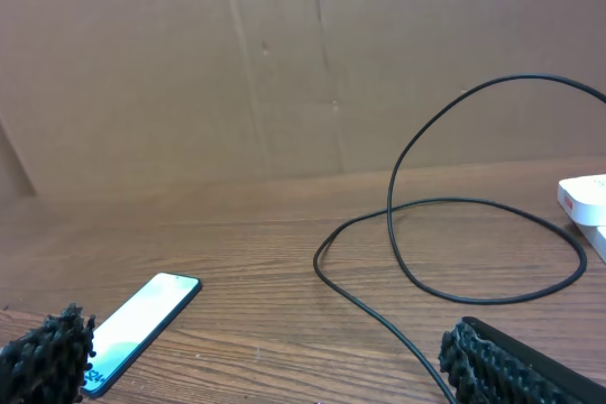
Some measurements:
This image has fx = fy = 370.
Along the gripper's pointing direction, the white adapter lies ahead of the fingertips by 23.4 centimeters.
The phone sits 34.1 centimeters from the gripper's fingertips.
Lining my fingers up with the white adapter takes a sideways move of 29.7 centimeters to the right.
